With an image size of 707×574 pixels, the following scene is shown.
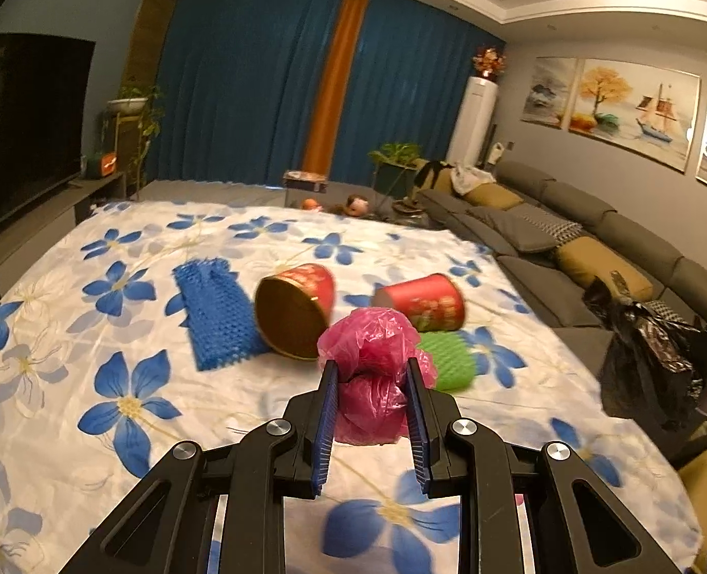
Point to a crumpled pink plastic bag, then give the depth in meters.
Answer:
(375, 344), 0.114 meters

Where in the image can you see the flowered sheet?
[67,326]

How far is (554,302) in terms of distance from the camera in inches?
48.05

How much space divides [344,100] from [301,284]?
3160mm

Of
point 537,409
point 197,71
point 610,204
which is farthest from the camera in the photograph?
point 197,71

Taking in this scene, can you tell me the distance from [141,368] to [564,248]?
2079 mm

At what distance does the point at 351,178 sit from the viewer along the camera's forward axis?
3225 millimetres

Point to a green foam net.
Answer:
[447, 360]

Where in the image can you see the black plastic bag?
(647, 344)

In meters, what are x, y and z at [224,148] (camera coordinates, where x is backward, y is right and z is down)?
(-2.778, -1.330, -1.410)

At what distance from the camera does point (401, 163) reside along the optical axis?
140.3 centimetres

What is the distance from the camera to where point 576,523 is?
0.113 ft

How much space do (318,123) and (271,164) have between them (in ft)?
2.079

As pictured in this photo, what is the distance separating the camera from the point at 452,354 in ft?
0.906

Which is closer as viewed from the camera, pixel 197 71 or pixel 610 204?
pixel 610 204

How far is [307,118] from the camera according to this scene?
2.811 meters

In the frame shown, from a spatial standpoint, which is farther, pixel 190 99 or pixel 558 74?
pixel 190 99

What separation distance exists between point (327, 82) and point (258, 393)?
321.0 cm

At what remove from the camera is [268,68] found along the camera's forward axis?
245.5 centimetres

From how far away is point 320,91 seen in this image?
8.819 feet

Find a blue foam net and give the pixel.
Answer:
(218, 310)

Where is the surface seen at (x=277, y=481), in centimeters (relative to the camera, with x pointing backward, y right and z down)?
(-6.2, -1.9, 4.6)
